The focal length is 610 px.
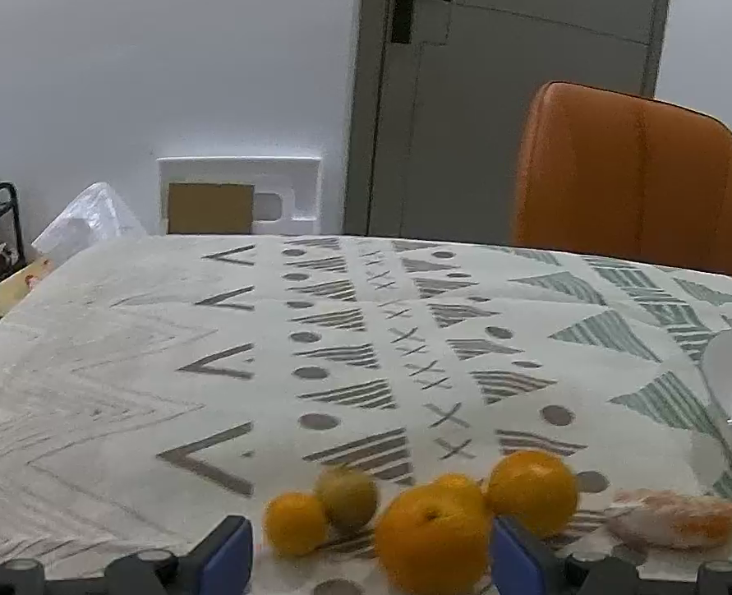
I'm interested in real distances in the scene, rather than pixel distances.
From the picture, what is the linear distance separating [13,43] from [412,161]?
122.5 centimetres

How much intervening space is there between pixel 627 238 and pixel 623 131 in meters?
0.15

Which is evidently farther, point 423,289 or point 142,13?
point 142,13

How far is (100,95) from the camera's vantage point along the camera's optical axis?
1.55m

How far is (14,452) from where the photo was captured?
0.25 m

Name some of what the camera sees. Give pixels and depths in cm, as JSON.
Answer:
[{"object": "orange chair", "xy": [642, 188], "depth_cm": 81.3}, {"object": "large orange", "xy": [435, 541], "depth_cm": 19.2}, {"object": "small greenish fruit", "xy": [346, 498], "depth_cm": 22.4}, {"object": "rack", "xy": [3, 201], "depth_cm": 159.0}, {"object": "grey door", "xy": [511, 33], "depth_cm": 156.3}]

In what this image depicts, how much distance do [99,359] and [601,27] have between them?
67.01 inches

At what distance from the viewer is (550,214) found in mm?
713

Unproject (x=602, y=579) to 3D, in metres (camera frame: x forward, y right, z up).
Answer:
(0.085, 0.038, -0.044)

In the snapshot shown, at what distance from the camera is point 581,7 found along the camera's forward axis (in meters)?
1.54

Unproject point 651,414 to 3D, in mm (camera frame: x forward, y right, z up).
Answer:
(315, 162, -62)

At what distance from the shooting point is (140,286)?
0.42 metres

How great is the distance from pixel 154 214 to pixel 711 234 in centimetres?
143.6

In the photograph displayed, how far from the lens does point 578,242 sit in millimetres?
747

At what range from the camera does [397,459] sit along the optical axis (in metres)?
0.27

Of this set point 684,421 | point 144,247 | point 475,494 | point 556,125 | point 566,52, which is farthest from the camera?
point 566,52

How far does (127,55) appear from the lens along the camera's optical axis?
1.51m
